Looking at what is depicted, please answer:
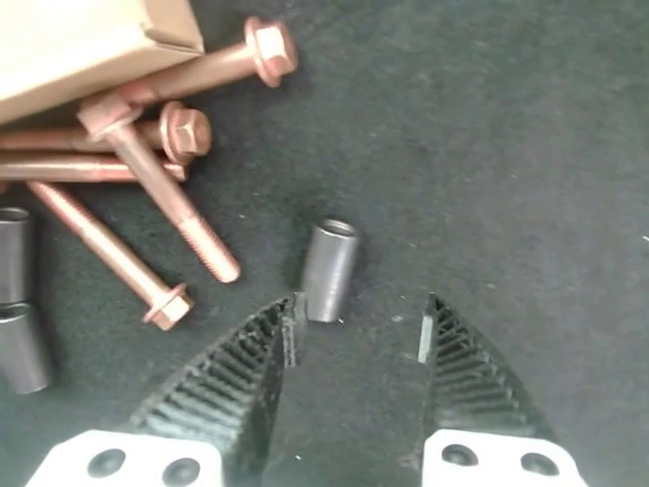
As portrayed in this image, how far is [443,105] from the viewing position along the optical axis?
0.16 m

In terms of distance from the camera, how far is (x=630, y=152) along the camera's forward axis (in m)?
0.15

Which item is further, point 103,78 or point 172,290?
point 172,290

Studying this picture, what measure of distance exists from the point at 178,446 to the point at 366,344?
12.0 cm

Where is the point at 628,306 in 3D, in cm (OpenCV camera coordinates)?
(11.4, 2.6, 17.1)

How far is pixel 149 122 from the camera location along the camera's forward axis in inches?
6.30

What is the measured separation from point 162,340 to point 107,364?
30 millimetres

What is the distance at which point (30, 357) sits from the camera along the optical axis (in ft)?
0.63

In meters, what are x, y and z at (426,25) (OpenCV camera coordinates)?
(0.034, -0.068, 0.149)

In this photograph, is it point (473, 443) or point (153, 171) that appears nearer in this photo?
point (473, 443)

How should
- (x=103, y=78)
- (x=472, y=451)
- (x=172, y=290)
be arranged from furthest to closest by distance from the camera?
(x=172, y=290)
(x=103, y=78)
(x=472, y=451)

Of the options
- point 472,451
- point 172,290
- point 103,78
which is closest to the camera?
point 472,451

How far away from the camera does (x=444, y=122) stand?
0.16m

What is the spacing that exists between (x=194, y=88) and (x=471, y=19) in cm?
9.3

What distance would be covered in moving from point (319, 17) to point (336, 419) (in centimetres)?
16.0

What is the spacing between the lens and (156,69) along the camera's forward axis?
14.8 cm

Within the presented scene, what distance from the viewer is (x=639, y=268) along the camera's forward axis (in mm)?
166

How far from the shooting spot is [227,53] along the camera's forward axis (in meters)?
0.15

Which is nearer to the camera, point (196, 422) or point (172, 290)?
point (196, 422)

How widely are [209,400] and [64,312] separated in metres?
0.14

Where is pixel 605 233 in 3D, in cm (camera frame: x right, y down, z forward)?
(10.1, -0.1, 16.3)

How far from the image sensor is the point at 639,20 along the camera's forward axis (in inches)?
5.56

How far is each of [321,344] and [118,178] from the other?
102 millimetres
